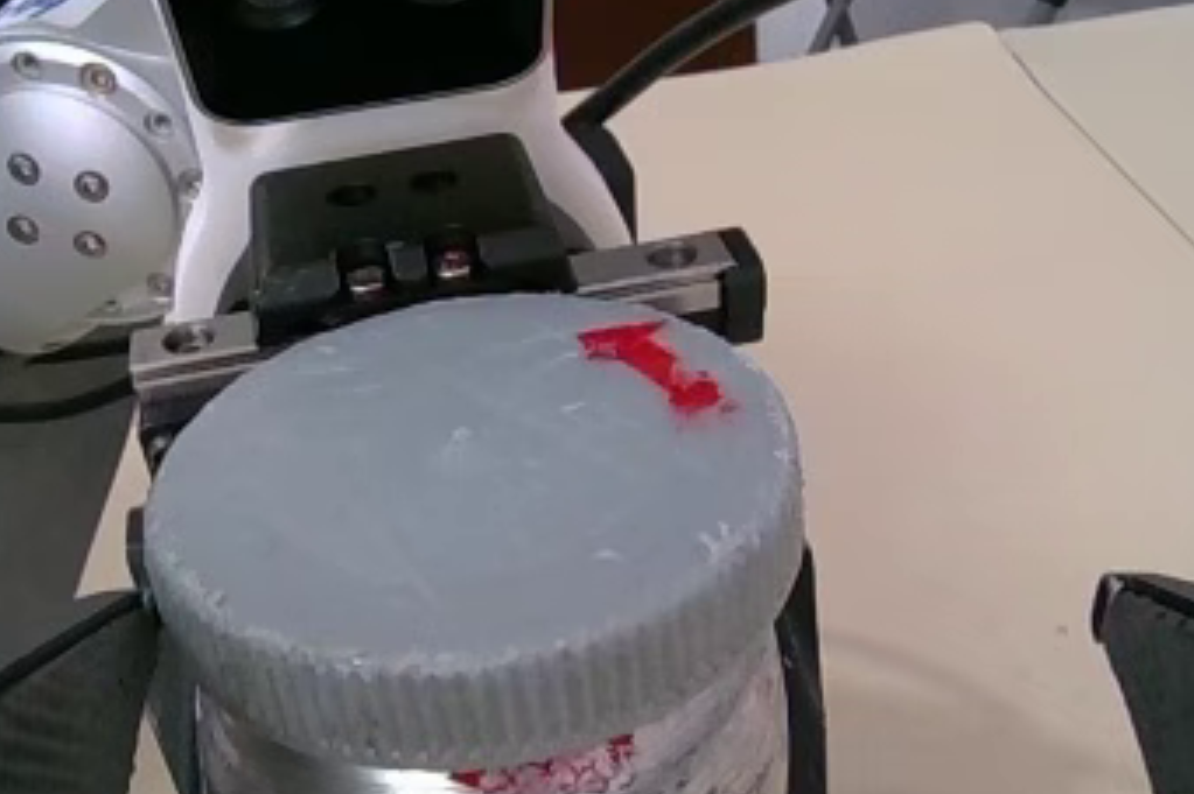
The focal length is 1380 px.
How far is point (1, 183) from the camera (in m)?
0.242
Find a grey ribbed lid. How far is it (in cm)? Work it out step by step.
Position in the image: (474, 529)
Edges: (148, 565), (799, 500)
Span in the image = sqrt((799 - 148)^2 + (565 - 500)^2) = 654 px
Physical span ≈ 4.5 cm
Distance from the camera = focal length * physical span / span in the image = 1380 * 4.5 / 654 = 9.5 cm
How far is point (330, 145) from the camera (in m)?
0.170
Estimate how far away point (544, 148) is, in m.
0.178
